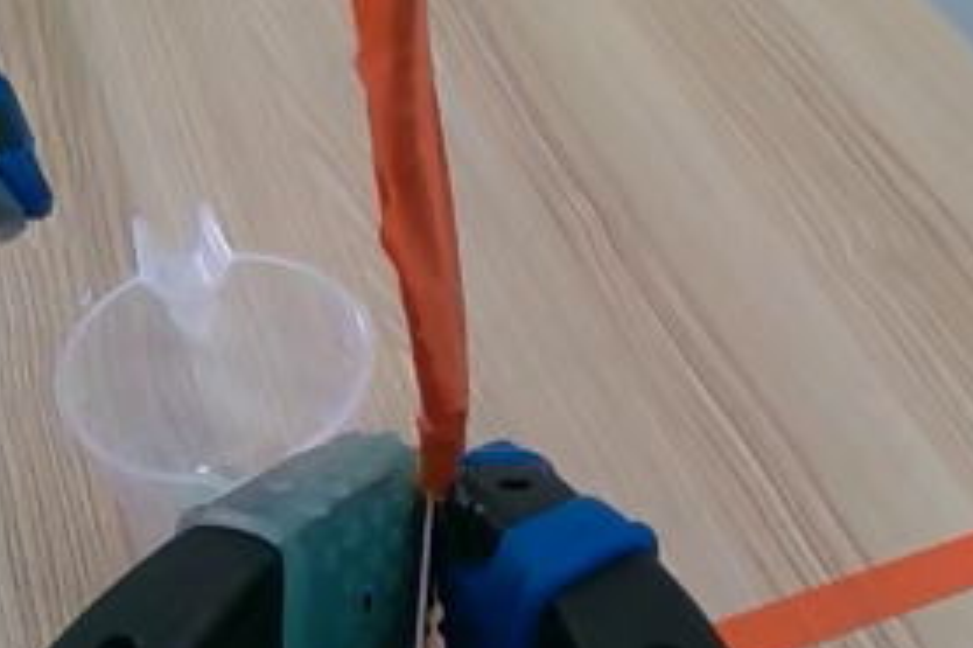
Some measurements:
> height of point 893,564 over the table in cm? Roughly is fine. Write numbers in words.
zero centimetres
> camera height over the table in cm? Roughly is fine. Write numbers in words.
forty centimetres
